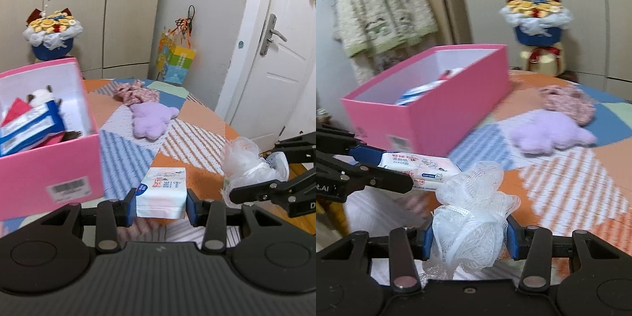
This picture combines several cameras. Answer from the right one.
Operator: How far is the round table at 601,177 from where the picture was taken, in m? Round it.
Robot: The depth is 0.26m.
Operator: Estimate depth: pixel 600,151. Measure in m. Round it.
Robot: Around 0.29m.
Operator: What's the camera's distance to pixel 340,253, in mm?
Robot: About 71mm.
